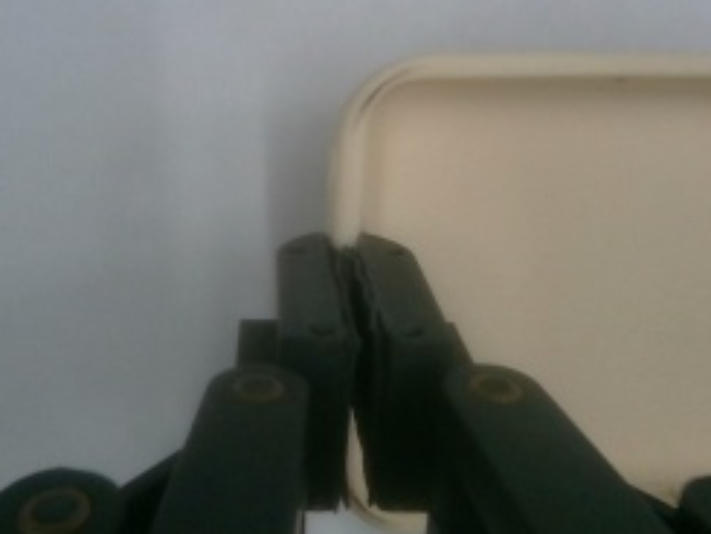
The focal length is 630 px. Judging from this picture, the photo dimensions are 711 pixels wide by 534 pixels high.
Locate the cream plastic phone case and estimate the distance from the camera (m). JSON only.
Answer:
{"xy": [625, 271], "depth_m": 0.124}

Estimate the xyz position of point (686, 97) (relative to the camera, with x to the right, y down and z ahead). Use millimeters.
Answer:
(59, -31, 120)

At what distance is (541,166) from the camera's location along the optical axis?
118mm

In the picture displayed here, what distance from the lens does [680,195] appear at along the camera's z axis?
4.87 inches

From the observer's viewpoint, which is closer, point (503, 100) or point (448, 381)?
point (448, 381)

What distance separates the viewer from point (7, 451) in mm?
123

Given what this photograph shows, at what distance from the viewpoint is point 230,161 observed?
12.7 centimetres

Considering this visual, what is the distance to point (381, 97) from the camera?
0.10 meters

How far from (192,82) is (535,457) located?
98 millimetres

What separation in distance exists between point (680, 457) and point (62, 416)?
4.84 inches

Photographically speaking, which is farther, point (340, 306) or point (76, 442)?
point (76, 442)

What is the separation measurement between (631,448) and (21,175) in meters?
0.13

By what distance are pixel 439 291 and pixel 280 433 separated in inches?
2.40

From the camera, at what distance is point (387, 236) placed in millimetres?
116

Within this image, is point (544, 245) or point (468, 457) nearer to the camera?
point (468, 457)

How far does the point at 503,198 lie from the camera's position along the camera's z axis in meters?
0.12

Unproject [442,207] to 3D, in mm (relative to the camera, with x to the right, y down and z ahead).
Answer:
(15, -11, 116)

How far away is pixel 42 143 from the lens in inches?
4.74
